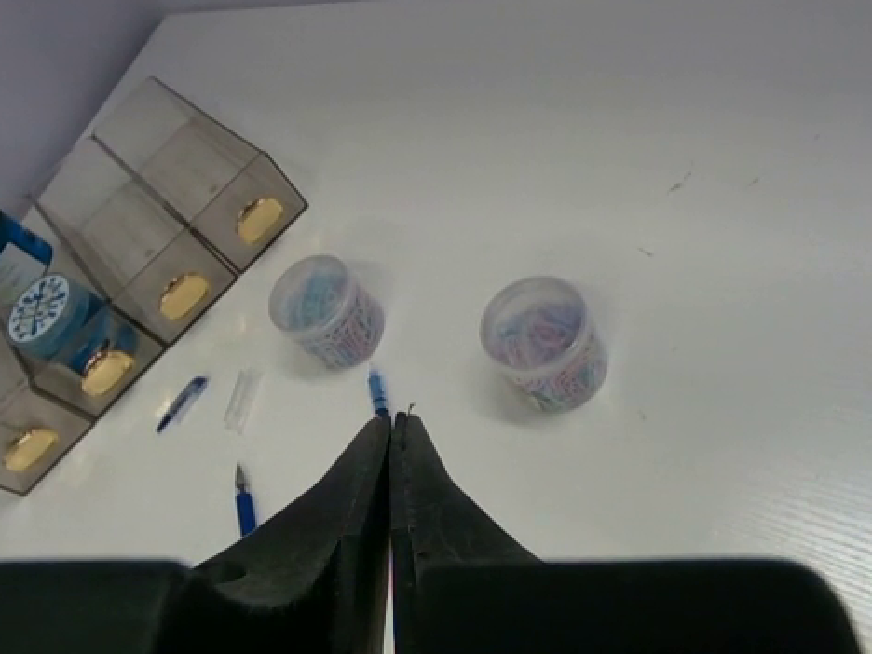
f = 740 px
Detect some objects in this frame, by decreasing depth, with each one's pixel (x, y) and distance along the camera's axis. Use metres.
- clear compartment organizer: [140, 256]; 0.647 m
- clear compartment organizer: [230, 190]; 0.536 m
- clear plastic tube: [243, 397]; 0.516 m
- clear plastic cup: [317, 304]; 0.473 m
- clear plastic cup: [539, 332]; 0.392 m

